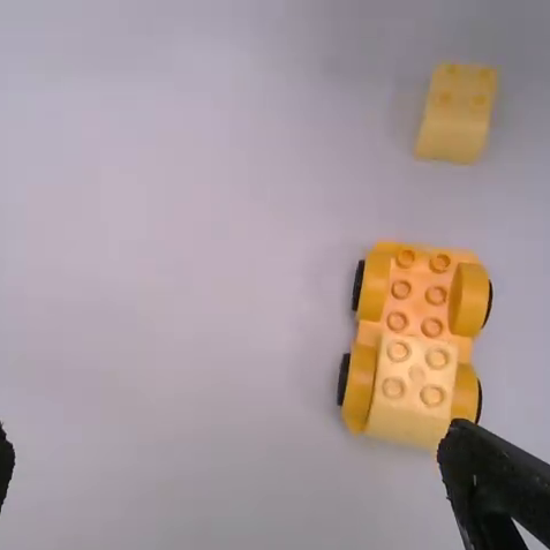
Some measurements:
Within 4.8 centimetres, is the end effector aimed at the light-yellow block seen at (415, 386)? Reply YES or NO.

NO

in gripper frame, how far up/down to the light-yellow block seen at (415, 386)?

53 millimetres down

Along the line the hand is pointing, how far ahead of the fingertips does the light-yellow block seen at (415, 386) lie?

83 millimetres

